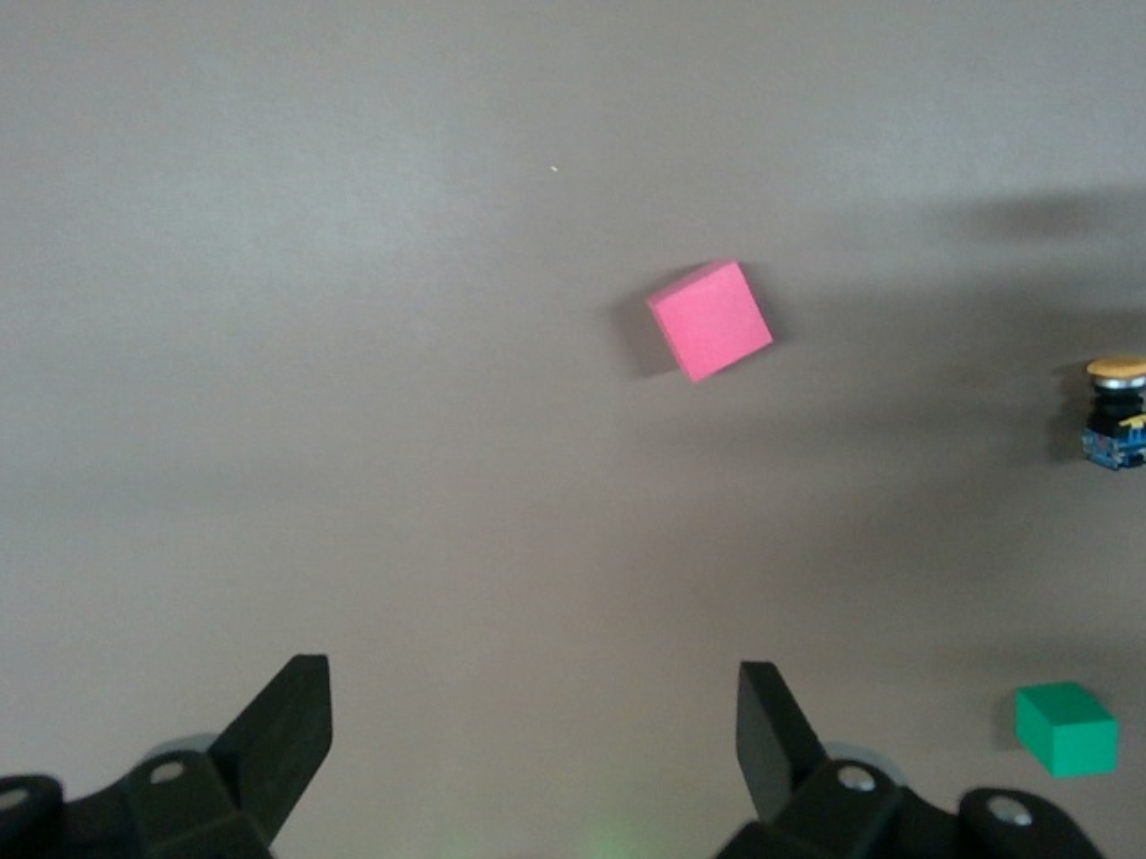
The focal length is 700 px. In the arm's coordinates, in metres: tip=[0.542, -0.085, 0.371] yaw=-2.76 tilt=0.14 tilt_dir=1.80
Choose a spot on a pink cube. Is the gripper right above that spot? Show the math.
Pink cube: pixel (709, 321)
Spot straight below the gripper: (574, 409)
Gap right in the image ≈ 0.092 m
Gap up in the image ≈ 0.069 m
Image right, in the arm's axes = (cos(yaw), sin(yaw)) = (cos(-2.76), sin(-2.76)) = (-0.928, -0.372)
Image up, in the arm's axes = (-sin(yaw), cos(yaw)) = (0.372, -0.928)
Move = gap right × image right + gap up × image up = 0.092 × (-0.928, -0.372) + 0.069 × (0.372, -0.928) = (-0.060, -0.098) m
Target = tip + move = (0.542, -0.085) + (-0.060, -0.098) = (0.482, -0.183) m
Distance to move = √((-0.060)² + (-0.098)²) = 0.115 m
Lined up (within 0.02 m)? 0.115 ≥ 0.02, so no
